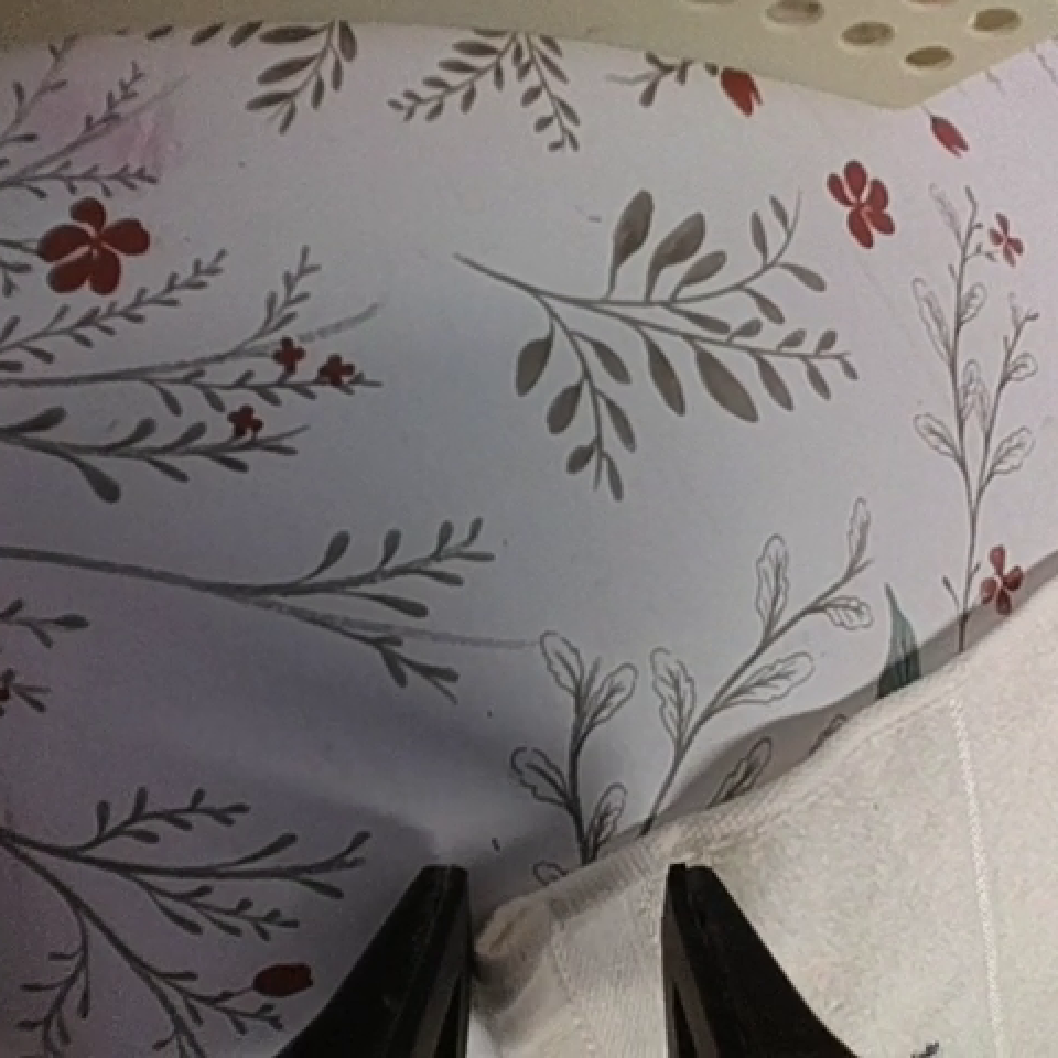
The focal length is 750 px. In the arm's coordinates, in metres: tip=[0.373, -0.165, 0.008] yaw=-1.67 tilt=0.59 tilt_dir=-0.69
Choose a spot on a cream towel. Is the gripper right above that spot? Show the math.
Cream towel: at (1019, 865)
Spot straight below the gripper: (550, 880)
Gap right in the image ≈ 0.113 m
Gap up in the image ≈ -0.027 m
Image right, in the arm's axes = (cos(yaw), sin(yaw)) = (cos(-1.67), sin(-1.67)) = (-0.099, -0.995)
Image up, in the arm's axes = (-sin(yaw), cos(yaw)) = (0.995, -0.099)
Move = gap right · image right + gap up · image up = 0.113 · (-0.099, -0.995) + (-0.027) · (0.995, -0.099) = (-0.038, -0.110) m
New position = tip + move = (0.373, -0.165) + (-0.038, -0.110) = (0.335, -0.275) m
Distance to move = √((-0.038)² + (-0.110)²) = 0.116 m
Lined up (within 0.02 m)? 0.116 ≥ 0.02, so no
